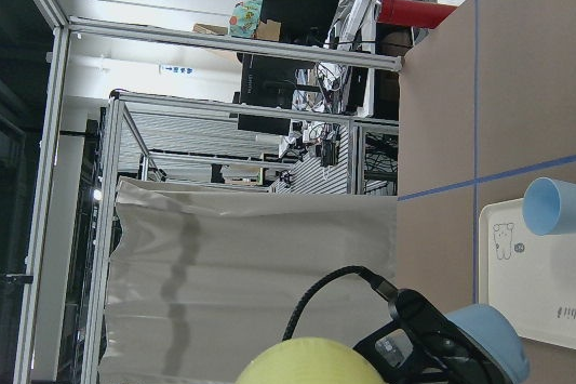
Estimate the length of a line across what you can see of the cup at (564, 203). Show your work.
Actual size ≈ 6.5 cm
Opposite edges: (564, 182), (564, 233)
Size in pixels = 233 - 182 = 51 px
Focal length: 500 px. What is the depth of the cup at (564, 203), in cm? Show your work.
Distance from the camera = focal length · actual size / size in pixels = 500 · 6.5 / 51 = 63.7 cm
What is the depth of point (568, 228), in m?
0.639
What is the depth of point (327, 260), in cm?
191.4
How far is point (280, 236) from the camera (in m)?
1.898
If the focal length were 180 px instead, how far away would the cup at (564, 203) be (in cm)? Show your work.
Distance from the camera = focal length · actual size / size in pixels = 180 · 6.5 / 51 = 22.9 cm
